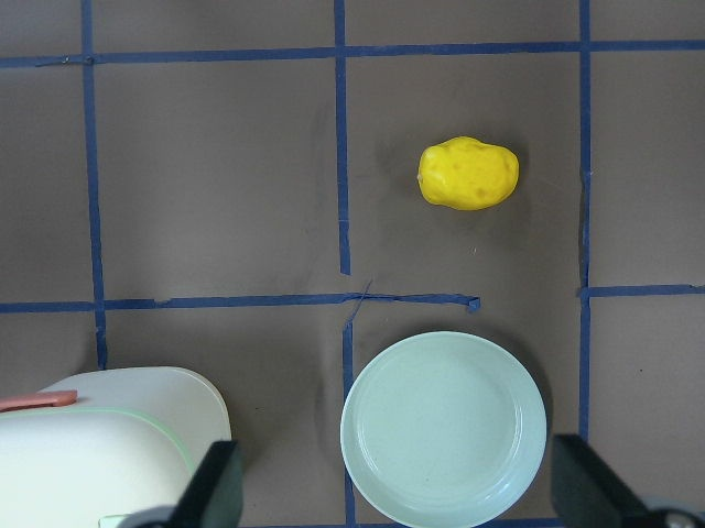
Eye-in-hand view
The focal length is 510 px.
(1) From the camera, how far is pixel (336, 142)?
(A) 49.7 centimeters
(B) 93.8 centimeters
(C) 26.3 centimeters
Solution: A
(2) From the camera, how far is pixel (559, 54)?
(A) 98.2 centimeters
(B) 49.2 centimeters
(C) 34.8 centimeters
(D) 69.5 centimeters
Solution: B
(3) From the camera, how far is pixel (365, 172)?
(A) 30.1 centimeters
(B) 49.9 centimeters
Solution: B
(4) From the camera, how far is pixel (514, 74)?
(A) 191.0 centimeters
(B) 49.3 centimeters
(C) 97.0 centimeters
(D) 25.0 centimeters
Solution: B
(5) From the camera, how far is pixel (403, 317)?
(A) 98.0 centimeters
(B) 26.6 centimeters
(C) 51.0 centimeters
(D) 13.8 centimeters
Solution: C
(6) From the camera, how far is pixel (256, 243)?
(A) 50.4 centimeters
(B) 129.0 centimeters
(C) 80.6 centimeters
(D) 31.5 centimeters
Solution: A
